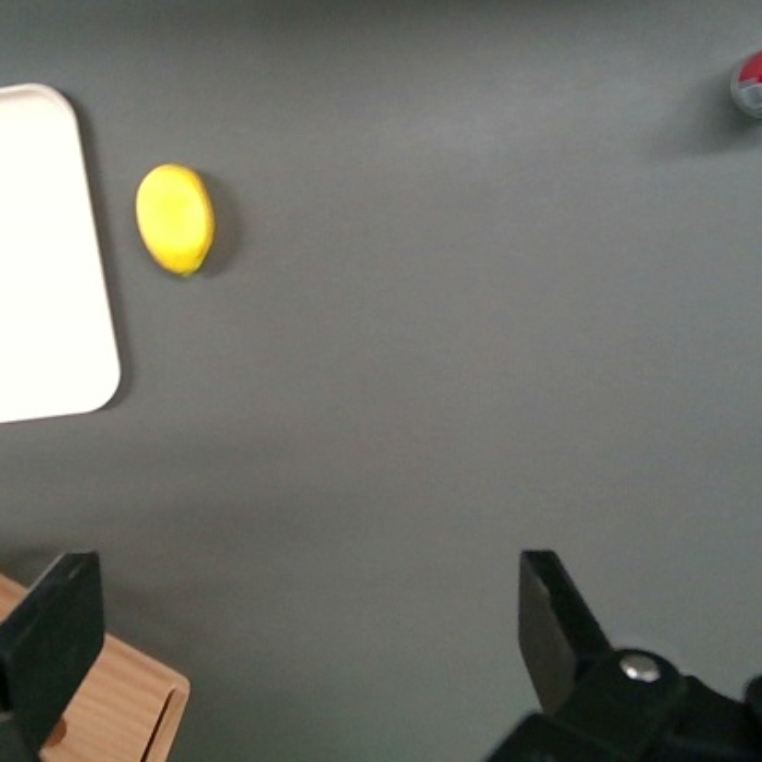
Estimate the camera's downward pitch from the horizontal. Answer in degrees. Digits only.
77
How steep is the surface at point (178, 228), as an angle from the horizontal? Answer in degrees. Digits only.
4
